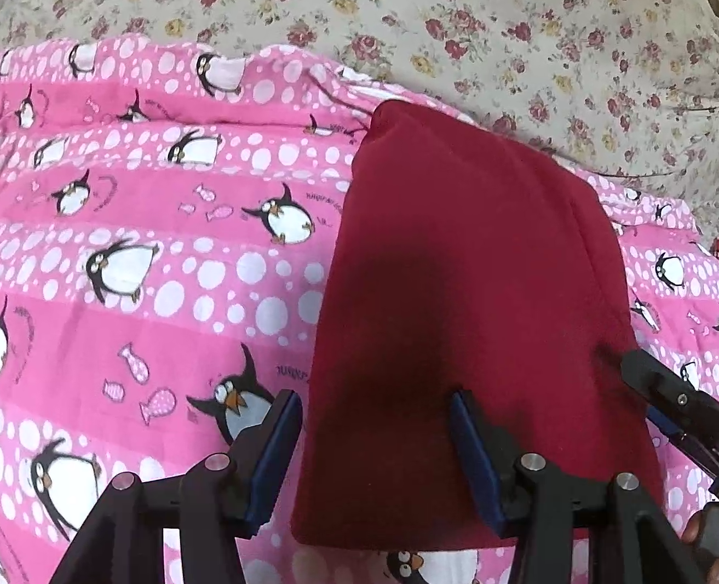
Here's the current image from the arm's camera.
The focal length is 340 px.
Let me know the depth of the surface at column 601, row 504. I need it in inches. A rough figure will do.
2 in.

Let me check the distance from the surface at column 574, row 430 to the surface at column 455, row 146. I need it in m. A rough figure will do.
0.17 m.

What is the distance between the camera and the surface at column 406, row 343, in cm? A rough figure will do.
13 cm.

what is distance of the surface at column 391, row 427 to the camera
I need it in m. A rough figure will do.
0.11 m.

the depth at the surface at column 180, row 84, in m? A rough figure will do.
0.24 m.

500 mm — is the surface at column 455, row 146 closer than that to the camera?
Yep.

